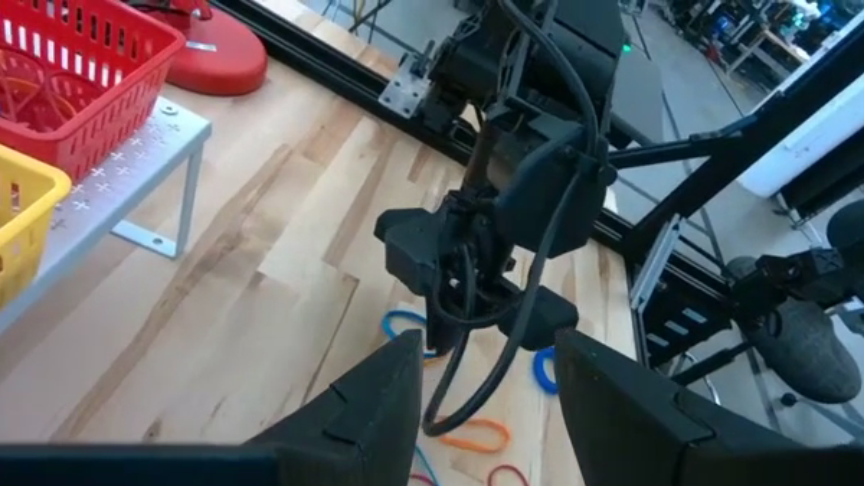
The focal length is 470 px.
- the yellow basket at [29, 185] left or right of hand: left
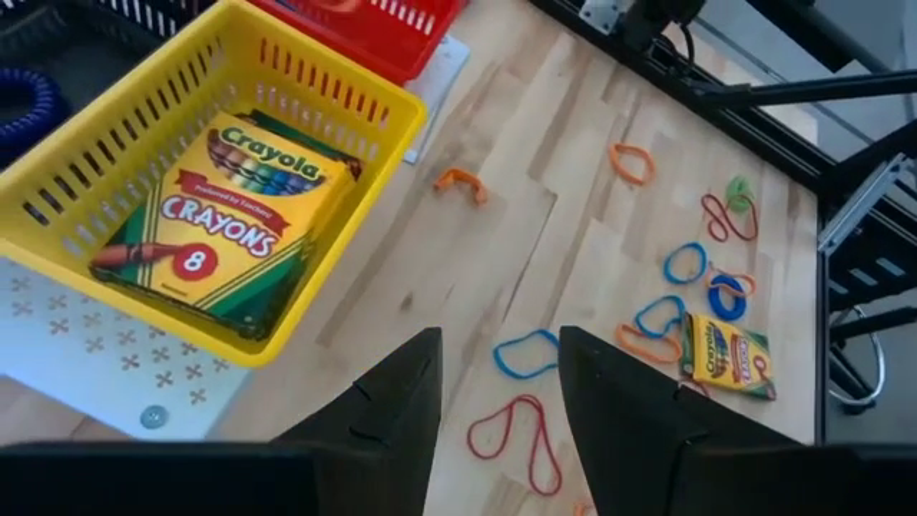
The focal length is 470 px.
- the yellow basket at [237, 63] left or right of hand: left
